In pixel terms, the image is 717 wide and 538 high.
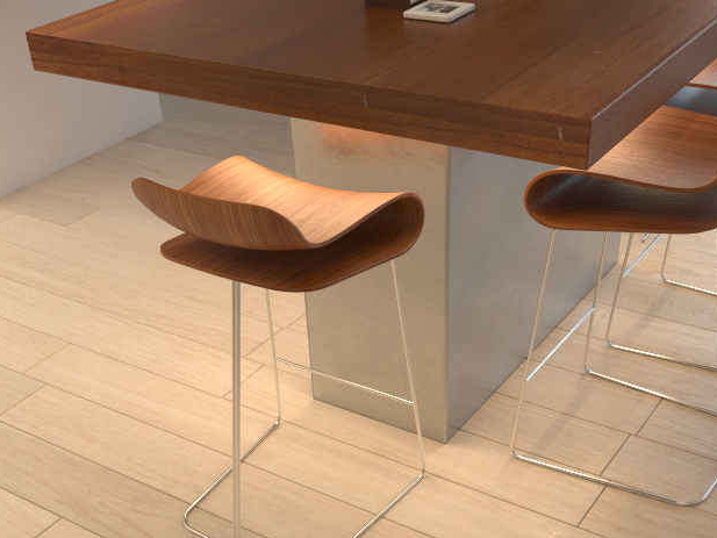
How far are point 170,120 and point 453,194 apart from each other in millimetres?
2539

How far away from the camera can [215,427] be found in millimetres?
2386

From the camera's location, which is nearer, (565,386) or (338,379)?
(338,379)

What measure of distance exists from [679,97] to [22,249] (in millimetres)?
2041

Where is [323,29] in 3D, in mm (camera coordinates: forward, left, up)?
(1888, 63, 415)

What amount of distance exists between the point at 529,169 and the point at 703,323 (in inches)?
29.7

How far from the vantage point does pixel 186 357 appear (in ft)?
8.77

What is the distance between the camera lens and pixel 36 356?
107 inches

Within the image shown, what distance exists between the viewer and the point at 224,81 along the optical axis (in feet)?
5.78

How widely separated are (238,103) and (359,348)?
740mm

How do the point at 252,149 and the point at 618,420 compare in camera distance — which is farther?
the point at 252,149

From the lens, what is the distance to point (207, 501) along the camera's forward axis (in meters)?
2.14

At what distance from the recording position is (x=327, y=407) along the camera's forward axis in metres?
2.44

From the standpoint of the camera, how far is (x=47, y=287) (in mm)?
3066

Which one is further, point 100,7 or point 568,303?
point 568,303

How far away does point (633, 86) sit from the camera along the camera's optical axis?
1533 millimetres

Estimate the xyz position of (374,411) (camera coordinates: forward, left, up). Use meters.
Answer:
(2.37, -0.04, -0.34)

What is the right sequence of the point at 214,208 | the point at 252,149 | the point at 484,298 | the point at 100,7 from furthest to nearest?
the point at 252,149 > the point at 484,298 > the point at 100,7 > the point at 214,208

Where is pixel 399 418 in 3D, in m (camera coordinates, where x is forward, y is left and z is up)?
(2.34, -0.09, -0.35)

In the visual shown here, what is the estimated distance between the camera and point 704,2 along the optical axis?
1906mm

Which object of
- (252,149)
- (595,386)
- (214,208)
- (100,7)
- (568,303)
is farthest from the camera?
(252,149)

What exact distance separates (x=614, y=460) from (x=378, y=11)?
106cm

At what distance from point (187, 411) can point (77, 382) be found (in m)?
0.34
